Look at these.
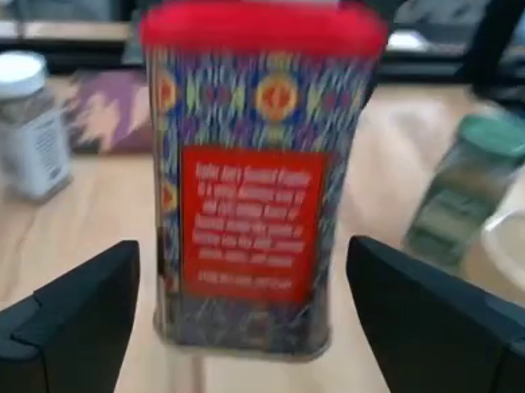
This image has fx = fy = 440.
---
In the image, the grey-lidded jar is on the left.
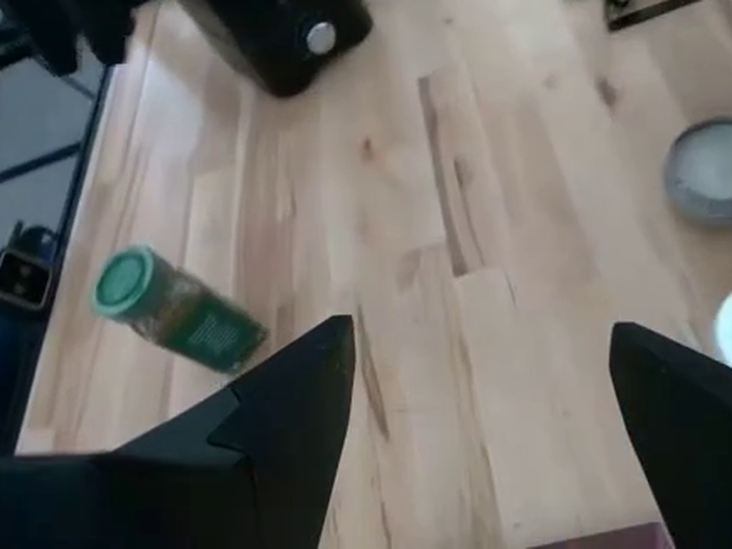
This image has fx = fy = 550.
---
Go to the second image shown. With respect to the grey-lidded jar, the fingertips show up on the left side of the frame.
